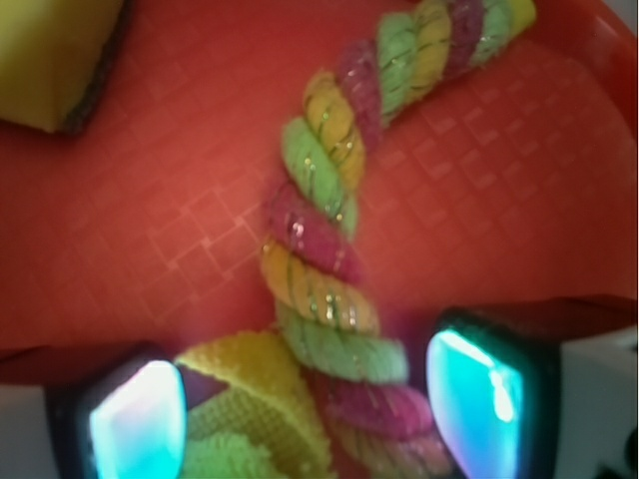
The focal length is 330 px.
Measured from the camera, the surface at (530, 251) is 8.5 cm away.
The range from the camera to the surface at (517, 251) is 8.4 cm.
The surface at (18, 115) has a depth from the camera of 7.4 cm.
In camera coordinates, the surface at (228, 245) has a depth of 8.2 cm.
